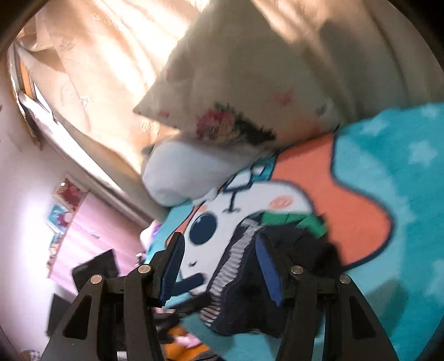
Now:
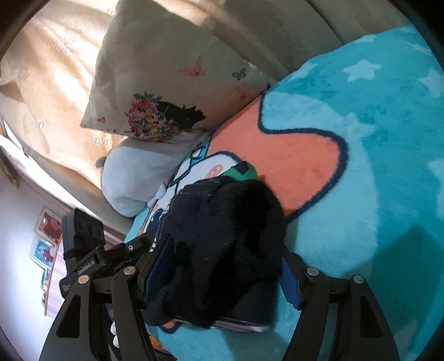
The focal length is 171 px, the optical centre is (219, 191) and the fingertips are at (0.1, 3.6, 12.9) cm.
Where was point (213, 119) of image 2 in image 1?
[281, 141]
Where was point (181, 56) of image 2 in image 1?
[276, 80]
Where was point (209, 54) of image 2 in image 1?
[301, 85]
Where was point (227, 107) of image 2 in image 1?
[299, 136]
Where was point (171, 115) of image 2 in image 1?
[246, 130]
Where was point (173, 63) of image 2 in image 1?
[266, 85]
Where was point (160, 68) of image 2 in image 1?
[251, 86]
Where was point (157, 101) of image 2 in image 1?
[238, 115]
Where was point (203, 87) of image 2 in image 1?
[286, 115]
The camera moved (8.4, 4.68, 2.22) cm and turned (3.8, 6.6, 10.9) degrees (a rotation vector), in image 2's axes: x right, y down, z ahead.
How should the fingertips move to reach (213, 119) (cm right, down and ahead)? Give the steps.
In image 1: (281, 141)
Lens distortion: too large to triangulate
Estimated depth ~ 31.9 cm
Right of the camera ~ -1.2 cm
Down from the camera ~ -14.3 cm
Offset = (right, down, depth) - fingertips = (-1.2, -14.3, 31.9) - (0.1, 3.6, 12.9) = (-1.3, -17.9, 19.0) cm
Between the fingers? no
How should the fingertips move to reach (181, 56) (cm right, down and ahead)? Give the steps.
In image 1: (276, 80)
Lens distortion: too large to triangulate
Estimated depth ~ 19.1 cm
Right of the camera ~ -5.6 cm
Down from the camera ~ -20.1 cm
Offset = (right, down, depth) - fingertips = (-5.6, -20.1, 19.1) - (0.1, 3.6, 12.9) = (-5.7, -23.7, 6.2) cm
Between the fingers? no
